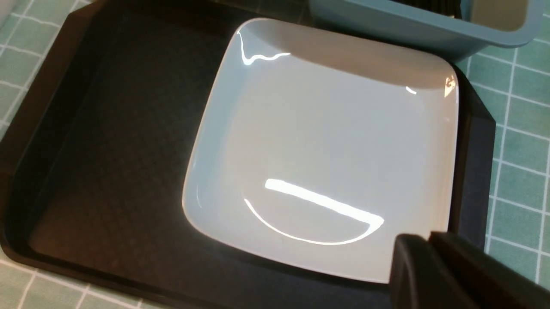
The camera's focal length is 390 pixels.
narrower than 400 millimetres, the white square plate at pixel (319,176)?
Yep.

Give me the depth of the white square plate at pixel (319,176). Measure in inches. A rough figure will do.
Roughly 15 inches.

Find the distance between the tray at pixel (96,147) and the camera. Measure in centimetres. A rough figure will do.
Roughly 38 centimetres.

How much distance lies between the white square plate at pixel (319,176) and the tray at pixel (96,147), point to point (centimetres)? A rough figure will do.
Roughly 22 centimetres.

